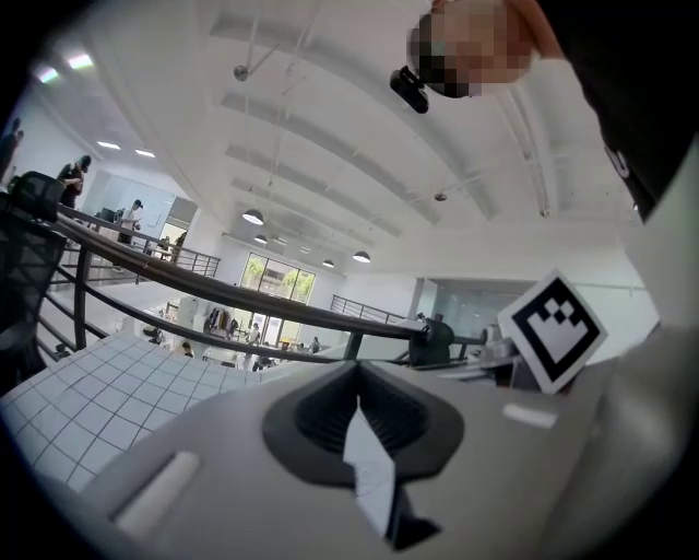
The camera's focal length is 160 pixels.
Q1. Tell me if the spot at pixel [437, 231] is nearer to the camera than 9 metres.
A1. yes

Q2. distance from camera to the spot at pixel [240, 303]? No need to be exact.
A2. 0.5 metres

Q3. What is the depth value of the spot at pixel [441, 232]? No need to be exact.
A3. 4.2 metres

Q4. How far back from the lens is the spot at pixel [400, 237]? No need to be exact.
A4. 5.3 metres

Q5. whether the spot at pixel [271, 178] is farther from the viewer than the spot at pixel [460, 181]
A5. yes

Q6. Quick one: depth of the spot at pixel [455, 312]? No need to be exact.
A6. 4.6 metres

